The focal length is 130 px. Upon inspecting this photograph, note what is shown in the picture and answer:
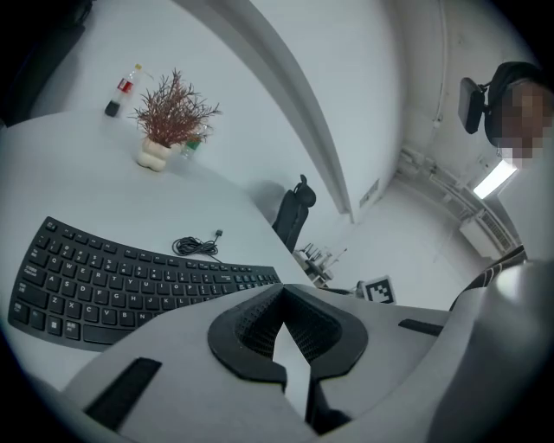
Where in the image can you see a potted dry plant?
(170, 117)

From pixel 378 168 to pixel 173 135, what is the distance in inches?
89.67

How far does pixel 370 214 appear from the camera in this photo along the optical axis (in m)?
2.546

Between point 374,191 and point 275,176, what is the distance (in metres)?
2.111

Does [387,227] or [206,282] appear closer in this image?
[206,282]

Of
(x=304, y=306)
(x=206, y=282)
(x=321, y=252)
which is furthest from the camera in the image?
(x=321, y=252)

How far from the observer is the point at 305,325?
0.075 meters

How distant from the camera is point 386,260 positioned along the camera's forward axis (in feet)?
6.945

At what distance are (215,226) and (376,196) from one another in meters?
3.027

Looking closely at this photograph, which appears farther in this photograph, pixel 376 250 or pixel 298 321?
pixel 376 250

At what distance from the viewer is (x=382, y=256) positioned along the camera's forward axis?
2.185 metres

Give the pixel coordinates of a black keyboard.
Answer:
[130, 285]

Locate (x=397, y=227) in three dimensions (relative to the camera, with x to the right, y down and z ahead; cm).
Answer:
(238.3, 10.2, 215.2)

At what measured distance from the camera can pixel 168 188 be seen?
291 mm

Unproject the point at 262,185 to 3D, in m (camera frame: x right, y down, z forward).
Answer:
(-0.142, -0.286, 0.992)

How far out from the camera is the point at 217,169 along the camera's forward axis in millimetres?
720

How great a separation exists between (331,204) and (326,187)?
43.0cm

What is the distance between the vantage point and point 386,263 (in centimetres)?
210.1

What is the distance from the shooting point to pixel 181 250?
0.191 metres
